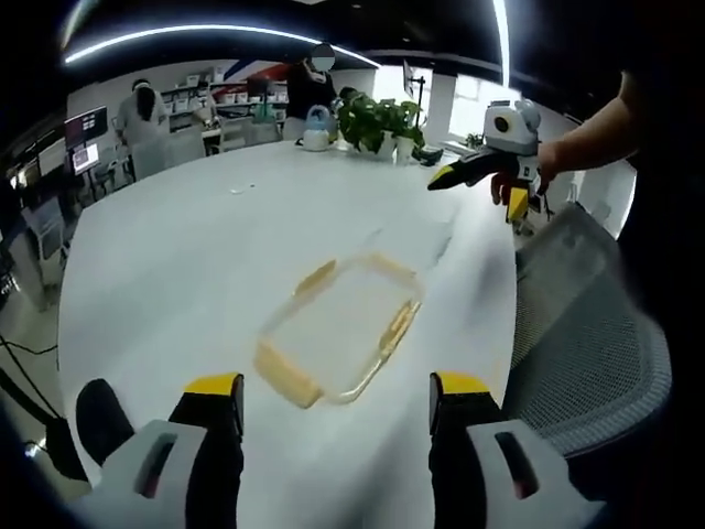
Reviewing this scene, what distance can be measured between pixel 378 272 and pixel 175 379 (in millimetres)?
256

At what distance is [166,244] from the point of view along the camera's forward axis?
0.302m

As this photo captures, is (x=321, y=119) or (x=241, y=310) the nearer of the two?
(x=241, y=310)

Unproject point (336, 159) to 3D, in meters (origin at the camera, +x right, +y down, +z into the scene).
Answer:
(-0.039, -0.395, 0.802)

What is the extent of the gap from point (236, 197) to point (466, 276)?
0.472 m

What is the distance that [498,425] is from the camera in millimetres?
54

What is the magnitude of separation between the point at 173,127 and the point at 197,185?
4774 mm

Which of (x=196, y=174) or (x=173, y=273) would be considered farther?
(x=196, y=174)

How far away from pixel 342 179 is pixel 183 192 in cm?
43.9

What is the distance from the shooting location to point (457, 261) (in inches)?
13.02

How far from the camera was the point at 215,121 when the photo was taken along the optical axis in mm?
3182

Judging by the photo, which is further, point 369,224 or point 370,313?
point 369,224

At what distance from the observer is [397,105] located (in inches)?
29.18

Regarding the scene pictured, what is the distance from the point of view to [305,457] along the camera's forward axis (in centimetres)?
12.1

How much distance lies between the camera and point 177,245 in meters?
0.303

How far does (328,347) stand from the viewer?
200 millimetres

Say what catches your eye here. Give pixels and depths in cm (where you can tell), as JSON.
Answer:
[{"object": "white worktop", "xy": [187, 254], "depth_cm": 28.7}, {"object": "clear container", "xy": [339, 331]}]

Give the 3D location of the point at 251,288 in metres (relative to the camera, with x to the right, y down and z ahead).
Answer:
(-0.108, 0.025, 0.249)
